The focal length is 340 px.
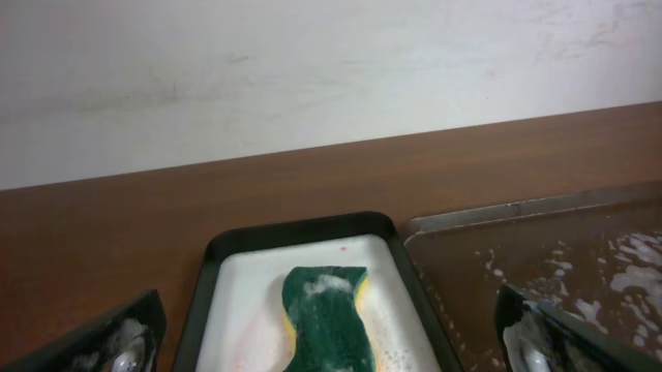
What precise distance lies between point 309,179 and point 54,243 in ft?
1.15

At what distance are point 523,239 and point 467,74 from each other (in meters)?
0.38

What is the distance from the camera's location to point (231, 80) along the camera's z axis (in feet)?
1.88

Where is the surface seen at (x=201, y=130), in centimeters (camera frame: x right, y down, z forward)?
(-23.6, -10.2, 60.8)

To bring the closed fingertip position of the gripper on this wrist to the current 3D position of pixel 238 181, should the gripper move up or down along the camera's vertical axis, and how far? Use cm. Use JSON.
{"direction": "up", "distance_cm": 4.2}

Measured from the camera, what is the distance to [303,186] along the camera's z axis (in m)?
0.51

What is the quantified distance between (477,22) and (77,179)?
0.78 m

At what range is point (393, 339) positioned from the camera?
25.5 centimetres

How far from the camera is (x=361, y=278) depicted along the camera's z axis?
285 millimetres

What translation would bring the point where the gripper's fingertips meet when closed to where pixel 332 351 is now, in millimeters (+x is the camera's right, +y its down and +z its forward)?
(2, 77, 129)

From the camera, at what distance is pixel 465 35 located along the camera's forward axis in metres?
0.59

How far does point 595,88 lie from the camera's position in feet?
2.19

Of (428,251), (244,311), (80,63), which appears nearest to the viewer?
(244,311)

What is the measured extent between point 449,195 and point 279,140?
1.085 ft

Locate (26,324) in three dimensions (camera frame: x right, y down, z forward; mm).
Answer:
(-290, 132, 317)

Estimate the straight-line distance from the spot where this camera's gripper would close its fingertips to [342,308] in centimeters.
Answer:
17.5

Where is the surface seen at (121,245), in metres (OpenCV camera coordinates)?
(-0.261, 0.073, 0.415)

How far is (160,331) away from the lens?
0.09 m

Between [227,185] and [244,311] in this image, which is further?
[227,185]

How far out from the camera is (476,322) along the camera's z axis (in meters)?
0.28

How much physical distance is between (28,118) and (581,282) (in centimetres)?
80.7

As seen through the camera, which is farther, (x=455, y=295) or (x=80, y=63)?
(x=80, y=63)

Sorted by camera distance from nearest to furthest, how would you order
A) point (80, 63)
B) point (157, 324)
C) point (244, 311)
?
point (157, 324)
point (244, 311)
point (80, 63)

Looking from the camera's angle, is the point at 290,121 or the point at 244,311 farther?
the point at 290,121

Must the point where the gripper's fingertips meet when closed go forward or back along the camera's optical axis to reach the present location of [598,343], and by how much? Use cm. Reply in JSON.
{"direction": "back", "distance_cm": 3.3}

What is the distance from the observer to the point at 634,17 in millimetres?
606

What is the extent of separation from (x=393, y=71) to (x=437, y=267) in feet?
1.28
